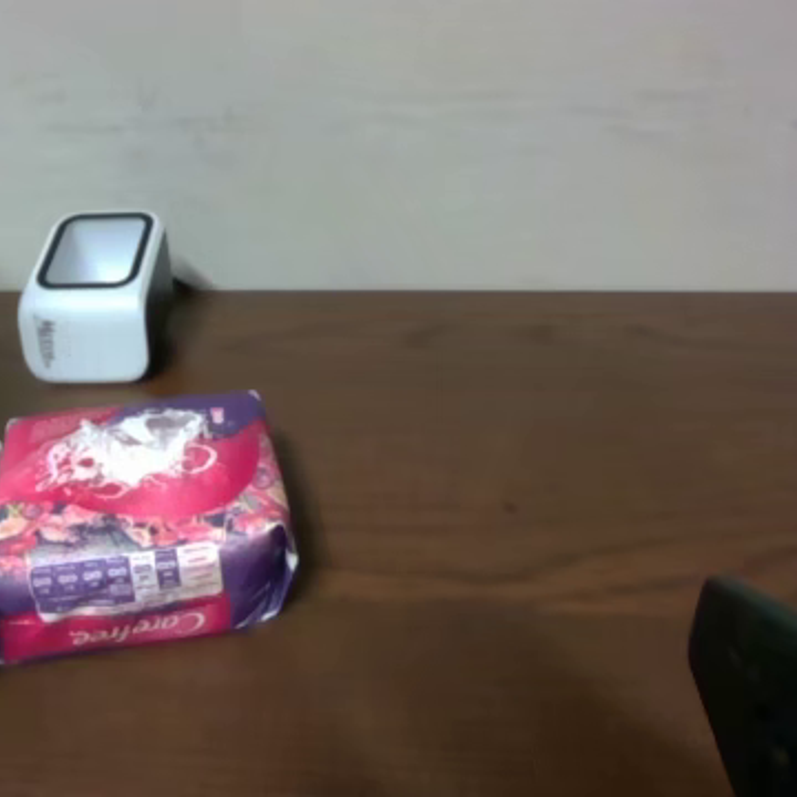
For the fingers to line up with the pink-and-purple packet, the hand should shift 7 cm to the left.
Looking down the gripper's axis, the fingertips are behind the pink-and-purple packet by 16 cm.
